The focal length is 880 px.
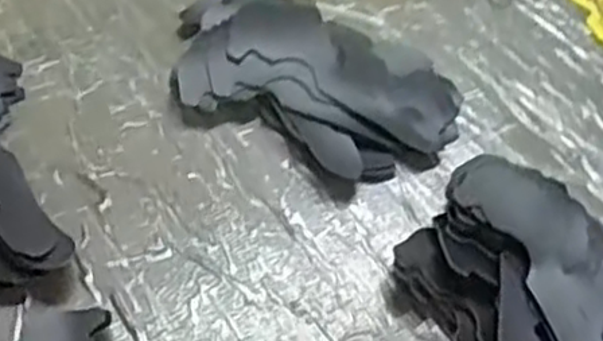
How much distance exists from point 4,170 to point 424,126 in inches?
9.55

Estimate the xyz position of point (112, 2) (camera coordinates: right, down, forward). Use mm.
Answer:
(-124, -110, 576)

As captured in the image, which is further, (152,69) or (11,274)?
(152,69)

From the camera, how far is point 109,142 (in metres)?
0.51

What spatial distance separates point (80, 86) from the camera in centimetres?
53.3

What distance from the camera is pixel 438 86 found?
0.54 meters

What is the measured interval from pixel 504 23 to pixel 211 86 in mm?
209

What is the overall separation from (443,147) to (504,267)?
0.324 ft

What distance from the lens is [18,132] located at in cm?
50.6

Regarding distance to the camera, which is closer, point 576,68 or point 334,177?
point 334,177

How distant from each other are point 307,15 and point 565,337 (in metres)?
0.24

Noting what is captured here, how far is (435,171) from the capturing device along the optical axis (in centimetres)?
51.7

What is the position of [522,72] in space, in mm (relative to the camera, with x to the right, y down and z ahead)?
(142, -63, 570)

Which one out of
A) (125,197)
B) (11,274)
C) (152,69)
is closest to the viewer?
(11,274)

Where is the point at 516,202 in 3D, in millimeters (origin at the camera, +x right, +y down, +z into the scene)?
(113, 17, 467)

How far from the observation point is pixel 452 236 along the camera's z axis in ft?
1.52

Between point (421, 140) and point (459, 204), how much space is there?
67 millimetres

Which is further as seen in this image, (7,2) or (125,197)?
(7,2)

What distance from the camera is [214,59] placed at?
0.53 m

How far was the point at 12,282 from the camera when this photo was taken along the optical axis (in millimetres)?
436

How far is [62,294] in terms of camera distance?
449 mm

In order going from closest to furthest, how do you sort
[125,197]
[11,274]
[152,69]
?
[11,274]
[125,197]
[152,69]

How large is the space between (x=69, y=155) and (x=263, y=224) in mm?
120
